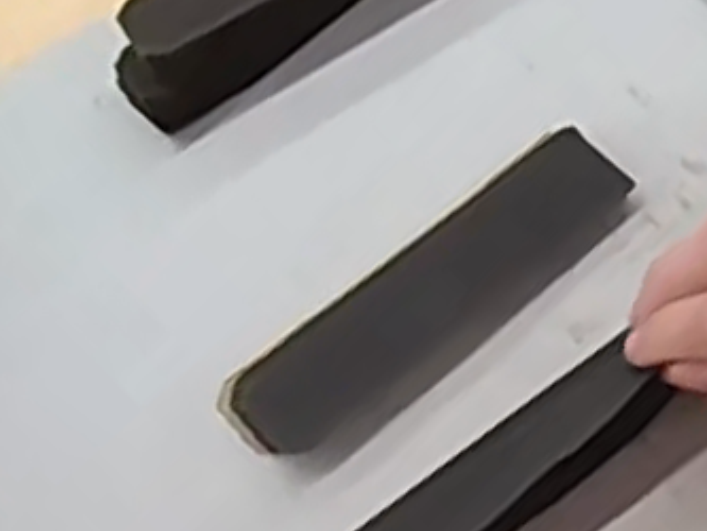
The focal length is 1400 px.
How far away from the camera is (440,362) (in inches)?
17.27

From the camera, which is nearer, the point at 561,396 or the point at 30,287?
the point at 561,396

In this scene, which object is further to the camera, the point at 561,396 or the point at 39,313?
the point at 39,313

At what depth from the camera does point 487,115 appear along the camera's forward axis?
47.7cm

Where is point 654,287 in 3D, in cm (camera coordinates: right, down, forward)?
(8.5, 0.6, 39.0)

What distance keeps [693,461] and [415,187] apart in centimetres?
13.3

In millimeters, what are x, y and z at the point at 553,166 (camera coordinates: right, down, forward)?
(66, -33, 458)

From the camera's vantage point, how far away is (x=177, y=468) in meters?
0.43

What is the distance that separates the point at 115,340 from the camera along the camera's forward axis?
462 millimetres

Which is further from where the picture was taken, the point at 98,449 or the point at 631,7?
the point at 631,7

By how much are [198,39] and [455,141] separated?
0.10 metres

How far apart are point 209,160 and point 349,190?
53 mm

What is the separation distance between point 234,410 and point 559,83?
0.16m

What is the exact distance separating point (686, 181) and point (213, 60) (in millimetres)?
170

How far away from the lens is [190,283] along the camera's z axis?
468 millimetres

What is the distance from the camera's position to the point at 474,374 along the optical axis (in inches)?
16.92

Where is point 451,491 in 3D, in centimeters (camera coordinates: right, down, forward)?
(2.8, 6.5, 40.4)

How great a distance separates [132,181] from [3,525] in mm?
126

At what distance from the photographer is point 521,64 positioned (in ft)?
1.59

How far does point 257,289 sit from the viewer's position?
46.2 cm

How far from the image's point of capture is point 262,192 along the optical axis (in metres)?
0.48
